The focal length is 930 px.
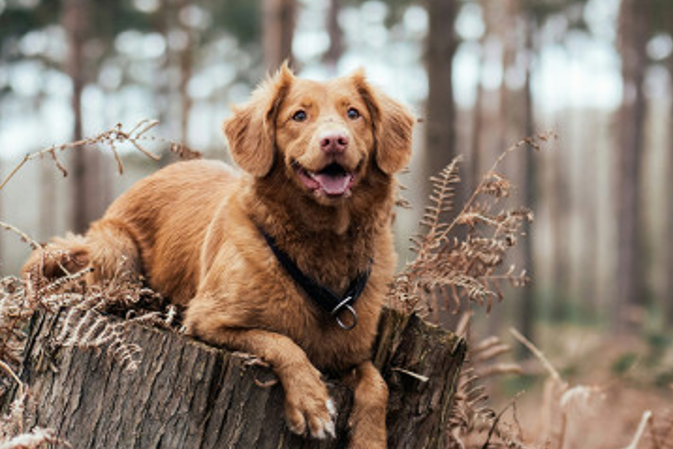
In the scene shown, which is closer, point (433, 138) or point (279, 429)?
point (279, 429)

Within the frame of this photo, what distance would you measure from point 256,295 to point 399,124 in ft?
2.93

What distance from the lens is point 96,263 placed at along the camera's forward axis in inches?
159

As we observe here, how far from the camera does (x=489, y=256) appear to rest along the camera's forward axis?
3.75 metres

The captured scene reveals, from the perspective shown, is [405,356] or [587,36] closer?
[405,356]

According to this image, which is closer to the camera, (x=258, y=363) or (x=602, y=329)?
(x=258, y=363)

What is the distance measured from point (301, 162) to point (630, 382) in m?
10.2

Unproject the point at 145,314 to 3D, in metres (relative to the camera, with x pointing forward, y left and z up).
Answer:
(3.25, 0.67, -0.32)

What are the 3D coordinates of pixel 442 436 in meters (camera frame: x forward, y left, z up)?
(3.35, -0.38, -0.76)

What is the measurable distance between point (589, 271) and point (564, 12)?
61.5 ft

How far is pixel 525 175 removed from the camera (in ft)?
83.2

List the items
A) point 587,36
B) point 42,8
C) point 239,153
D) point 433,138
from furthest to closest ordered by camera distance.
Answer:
point 587,36, point 42,8, point 433,138, point 239,153

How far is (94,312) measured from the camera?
3183 mm

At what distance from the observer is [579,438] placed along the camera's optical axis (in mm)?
8424

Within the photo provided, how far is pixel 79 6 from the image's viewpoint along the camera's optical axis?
14.2 meters

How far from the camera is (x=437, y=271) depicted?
393 cm

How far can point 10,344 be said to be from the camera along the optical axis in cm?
365

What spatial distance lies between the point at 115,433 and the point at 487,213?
188 centimetres

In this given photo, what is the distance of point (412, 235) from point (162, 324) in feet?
3.86

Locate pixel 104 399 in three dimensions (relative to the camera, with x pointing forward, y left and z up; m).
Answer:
(3.09, 0.78, -0.58)

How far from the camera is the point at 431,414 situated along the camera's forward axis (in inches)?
130

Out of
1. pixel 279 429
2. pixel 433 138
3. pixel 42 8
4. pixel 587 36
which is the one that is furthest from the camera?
pixel 587 36

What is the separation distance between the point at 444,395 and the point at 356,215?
2.41 ft
